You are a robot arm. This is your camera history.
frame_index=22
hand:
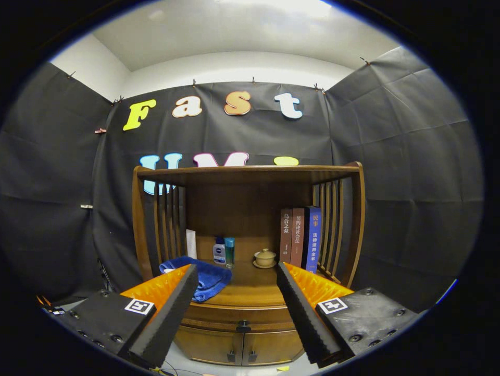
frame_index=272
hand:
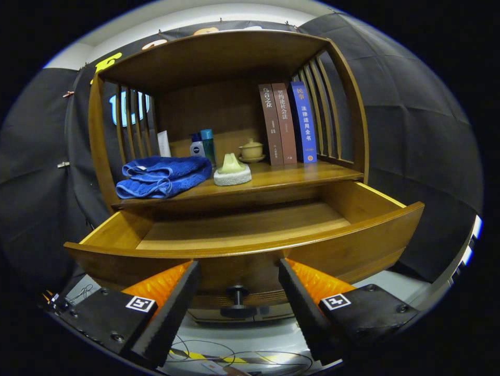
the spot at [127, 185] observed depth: 29.5 cm.
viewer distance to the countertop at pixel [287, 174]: 34.1 cm.
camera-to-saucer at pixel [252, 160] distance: 52.1 cm.
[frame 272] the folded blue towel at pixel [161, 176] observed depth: 30.2 cm.
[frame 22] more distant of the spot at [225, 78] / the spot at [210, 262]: The spot at [225, 78].
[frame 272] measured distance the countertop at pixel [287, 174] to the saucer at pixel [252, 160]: 20.4 cm.
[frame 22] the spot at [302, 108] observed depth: 118.4 cm.
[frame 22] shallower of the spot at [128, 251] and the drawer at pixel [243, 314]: The drawer at pixel [243, 314].
